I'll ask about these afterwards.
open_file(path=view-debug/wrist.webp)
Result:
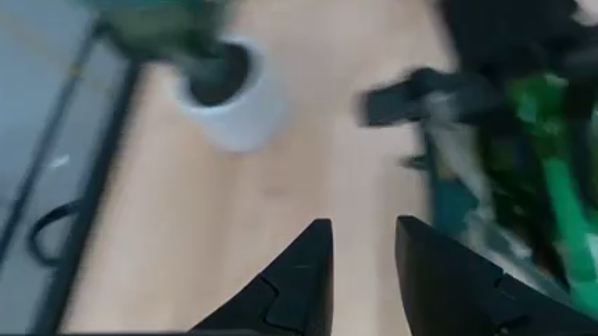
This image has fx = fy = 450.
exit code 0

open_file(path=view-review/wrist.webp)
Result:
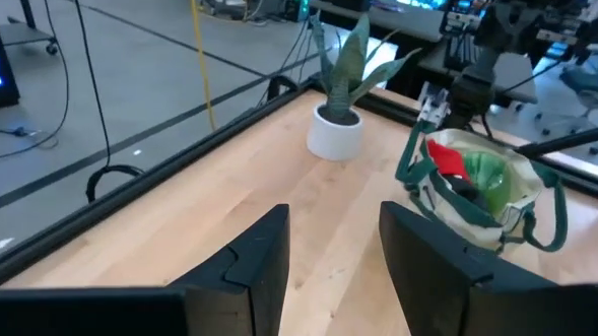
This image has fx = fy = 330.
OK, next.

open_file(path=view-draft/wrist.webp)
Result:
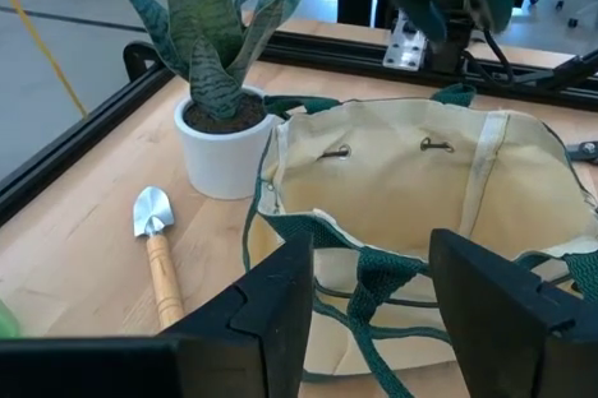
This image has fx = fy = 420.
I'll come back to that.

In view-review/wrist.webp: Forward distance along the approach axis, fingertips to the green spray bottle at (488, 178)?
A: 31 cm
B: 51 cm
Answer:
A: 31 cm
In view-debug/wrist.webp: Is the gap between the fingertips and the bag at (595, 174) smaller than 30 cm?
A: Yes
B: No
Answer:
A: Yes
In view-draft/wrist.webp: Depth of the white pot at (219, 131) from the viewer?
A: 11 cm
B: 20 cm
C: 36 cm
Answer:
C: 36 cm
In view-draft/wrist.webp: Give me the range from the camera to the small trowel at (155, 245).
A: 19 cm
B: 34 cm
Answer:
B: 34 cm
